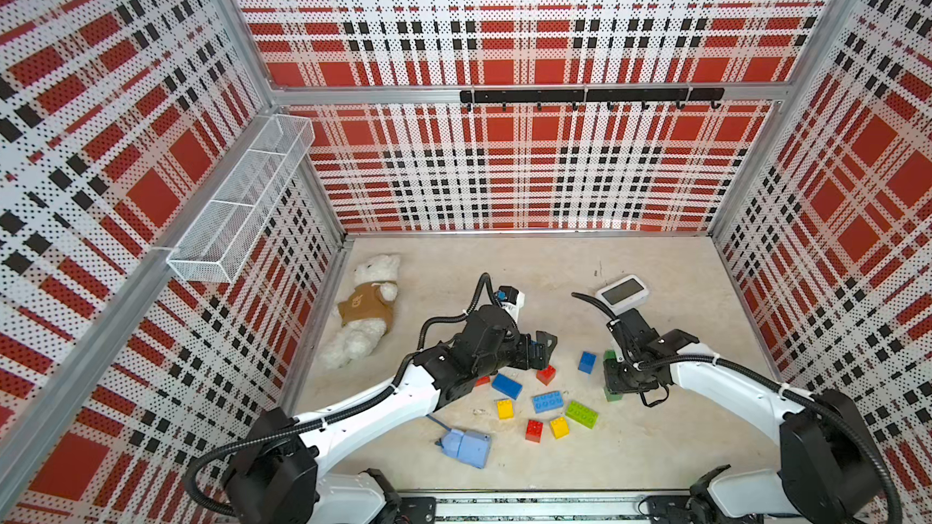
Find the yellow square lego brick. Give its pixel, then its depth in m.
(505, 408), 0.867 m
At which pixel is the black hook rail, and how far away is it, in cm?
(679, 97), 91.3 cm
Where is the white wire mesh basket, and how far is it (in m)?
(213, 249), 0.694 m
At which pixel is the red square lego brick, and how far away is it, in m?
(534, 430), 0.819 m
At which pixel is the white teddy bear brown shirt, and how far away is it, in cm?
(365, 317), 94.8 cm
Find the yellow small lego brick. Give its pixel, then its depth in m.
(559, 426), 0.848 m
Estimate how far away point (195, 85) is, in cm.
72.0
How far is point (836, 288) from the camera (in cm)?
81.7
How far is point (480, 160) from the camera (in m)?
1.091
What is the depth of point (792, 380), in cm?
95.0
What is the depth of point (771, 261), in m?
1.020
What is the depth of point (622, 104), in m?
0.962
